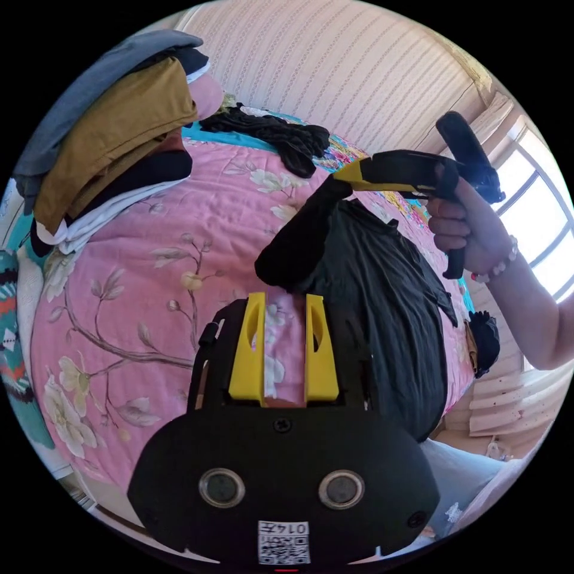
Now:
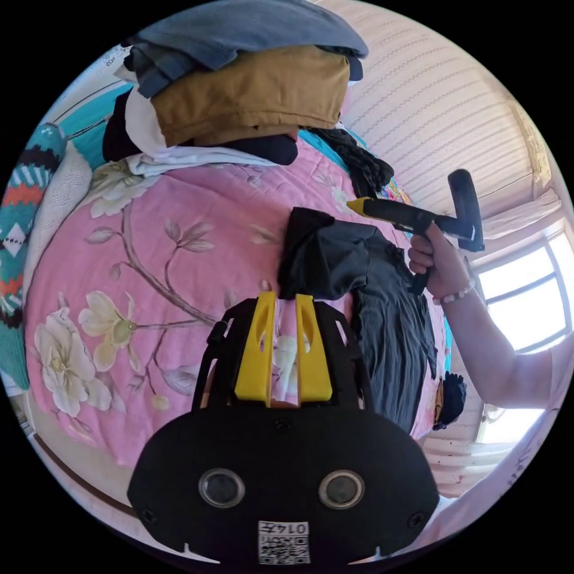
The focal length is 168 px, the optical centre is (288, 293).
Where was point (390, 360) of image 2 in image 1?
[385, 330]
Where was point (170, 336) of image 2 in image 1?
[112, 378]
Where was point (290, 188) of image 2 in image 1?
[195, 195]
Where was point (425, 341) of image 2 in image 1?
[429, 289]
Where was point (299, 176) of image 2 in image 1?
[208, 179]
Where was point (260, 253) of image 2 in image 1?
[166, 275]
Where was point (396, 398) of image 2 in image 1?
[410, 370]
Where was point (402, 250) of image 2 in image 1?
[360, 202]
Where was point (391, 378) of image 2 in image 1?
[394, 351]
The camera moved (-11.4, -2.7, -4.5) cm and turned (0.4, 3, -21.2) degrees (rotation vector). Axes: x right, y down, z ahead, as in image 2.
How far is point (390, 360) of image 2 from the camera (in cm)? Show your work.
In image 1: (385, 330)
Lens distortion: too large to triangulate
Estimated depth ~ 35.2 cm
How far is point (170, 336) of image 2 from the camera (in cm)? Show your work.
In image 1: (112, 378)
Lens distortion: too large to triangulate
Estimated depth ~ 14.5 cm
